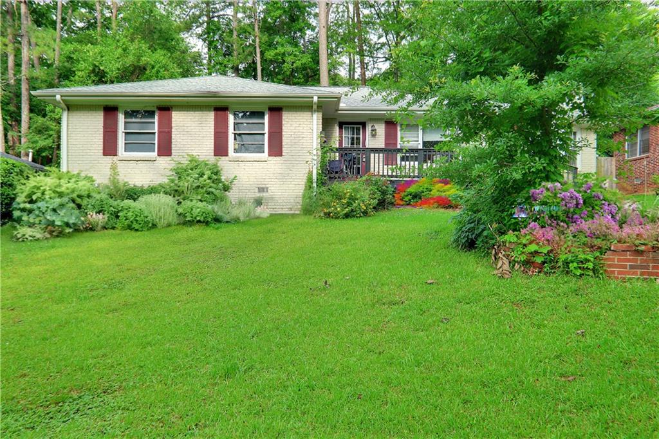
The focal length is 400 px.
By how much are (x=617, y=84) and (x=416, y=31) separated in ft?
8.32

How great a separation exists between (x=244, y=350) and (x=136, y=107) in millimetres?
10791

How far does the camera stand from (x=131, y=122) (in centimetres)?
1194

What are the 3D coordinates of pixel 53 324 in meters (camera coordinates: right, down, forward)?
(-2.81, 1.07, 4.09)

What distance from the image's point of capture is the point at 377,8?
24219 millimetres

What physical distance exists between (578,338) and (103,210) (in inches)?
374

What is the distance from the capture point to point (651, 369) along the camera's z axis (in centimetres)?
274

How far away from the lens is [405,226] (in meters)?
7.87

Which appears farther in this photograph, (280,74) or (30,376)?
(280,74)

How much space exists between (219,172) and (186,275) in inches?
212

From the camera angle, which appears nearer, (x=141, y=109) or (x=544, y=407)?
(x=544, y=407)

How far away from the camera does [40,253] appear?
697 cm

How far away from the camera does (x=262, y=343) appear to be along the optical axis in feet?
11.5

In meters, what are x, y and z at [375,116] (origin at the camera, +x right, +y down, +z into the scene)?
(1.65, -3.67, 14.38)

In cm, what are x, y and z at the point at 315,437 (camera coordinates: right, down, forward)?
(-8, 127, 235)

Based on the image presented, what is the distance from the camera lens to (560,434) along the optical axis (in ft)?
7.35

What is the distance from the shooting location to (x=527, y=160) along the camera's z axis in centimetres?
477

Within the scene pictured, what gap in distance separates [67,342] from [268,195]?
835 centimetres

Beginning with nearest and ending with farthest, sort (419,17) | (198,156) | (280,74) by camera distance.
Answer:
(419,17), (198,156), (280,74)

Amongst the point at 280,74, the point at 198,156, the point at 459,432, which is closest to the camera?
the point at 459,432

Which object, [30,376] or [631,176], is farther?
[631,176]

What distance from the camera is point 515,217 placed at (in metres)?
5.02

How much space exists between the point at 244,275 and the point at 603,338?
4.04 m
